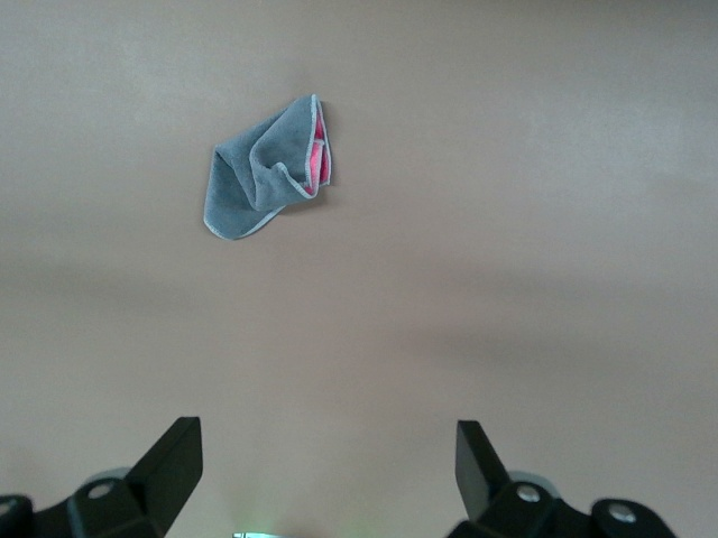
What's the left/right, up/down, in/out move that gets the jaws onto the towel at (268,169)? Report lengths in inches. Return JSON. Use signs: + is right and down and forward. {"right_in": -3.3, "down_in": -5.2, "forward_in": 12.2}
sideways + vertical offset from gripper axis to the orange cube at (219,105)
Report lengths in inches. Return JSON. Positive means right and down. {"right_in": null, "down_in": null}
